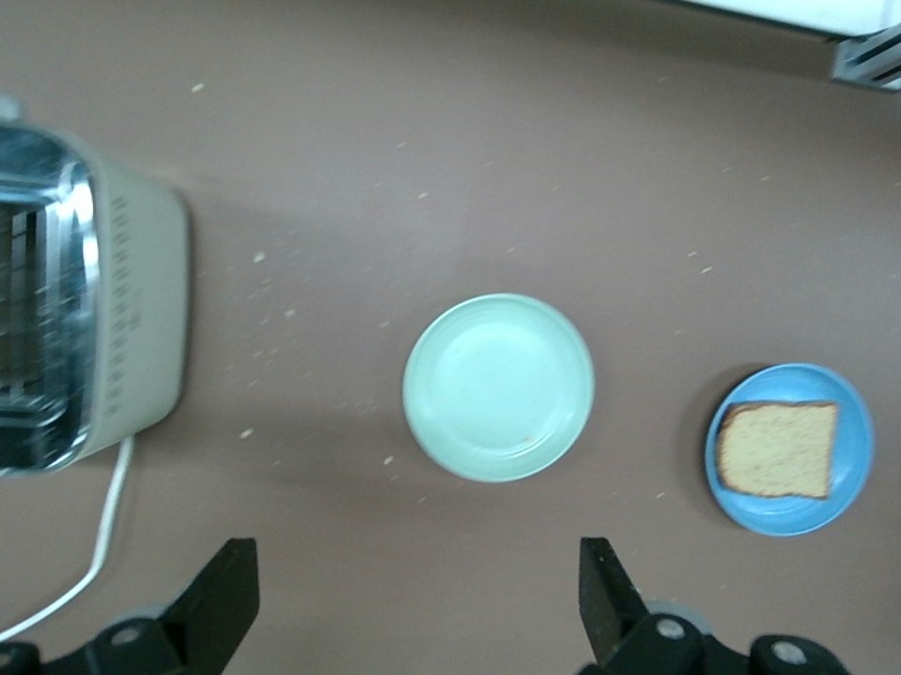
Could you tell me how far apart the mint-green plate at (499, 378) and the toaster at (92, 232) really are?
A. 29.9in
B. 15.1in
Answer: B
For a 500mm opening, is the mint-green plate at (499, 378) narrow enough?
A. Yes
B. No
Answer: A
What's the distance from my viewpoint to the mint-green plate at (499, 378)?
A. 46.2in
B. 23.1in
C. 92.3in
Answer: B
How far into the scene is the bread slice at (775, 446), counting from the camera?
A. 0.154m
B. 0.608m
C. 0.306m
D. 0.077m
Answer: B
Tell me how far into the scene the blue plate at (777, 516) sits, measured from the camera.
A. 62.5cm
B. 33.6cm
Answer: A
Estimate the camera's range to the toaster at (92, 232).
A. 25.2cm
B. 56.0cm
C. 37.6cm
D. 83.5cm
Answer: C
